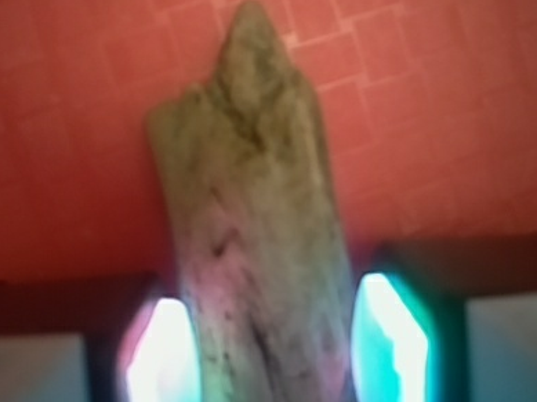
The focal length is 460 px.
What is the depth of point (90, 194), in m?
0.06
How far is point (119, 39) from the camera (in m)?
0.06
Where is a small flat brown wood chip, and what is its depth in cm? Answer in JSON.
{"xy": [254, 278], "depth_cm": 5.3}
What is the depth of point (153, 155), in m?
0.06
